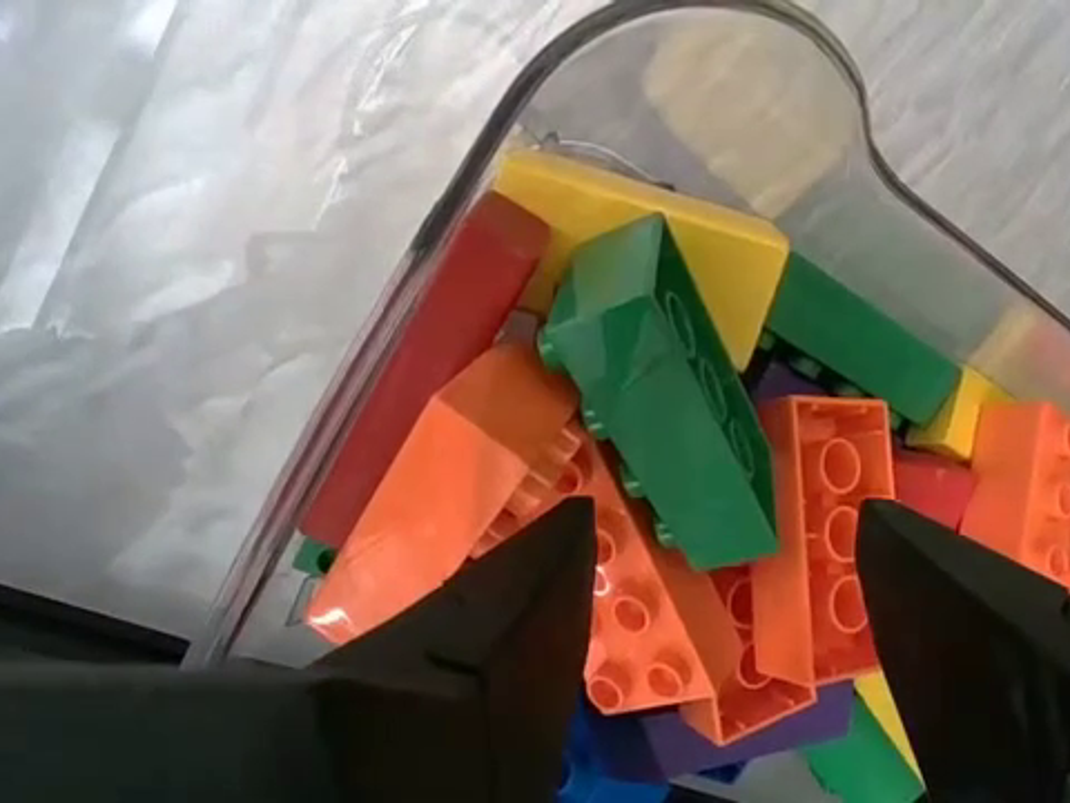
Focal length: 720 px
If a box is put right beside the orange long brick @ (487,442) on its right-hand side in the picture, is it horizontally closer to the yellow brick @ (948,436) than the orange long brick @ (487,442) is?
[1] yes [2] no
1
If I'm facing the camera, should I look to my right or left of the yellow brick @ (948,436) to find the orange long brick @ (487,442)?
[1] right [2] left
1
If a depth image from this camera shows near things brighter, would the orange long brick @ (487,442) appear brighter than the yellow brick @ (948,436)?
[1] no [2] yes
2
